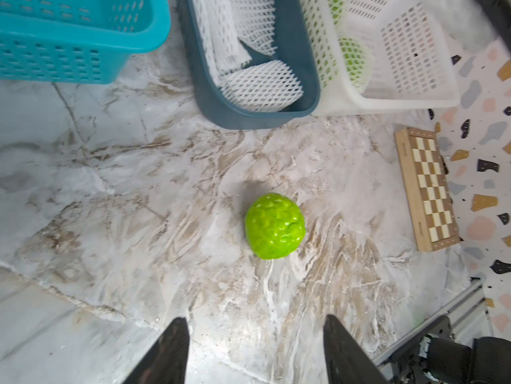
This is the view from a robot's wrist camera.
From the tips of the fingers, how far is it to the teal basket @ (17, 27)?
A) 11.3in
B) 5.2in
C) 3.6in
D) 7.7in
=> D
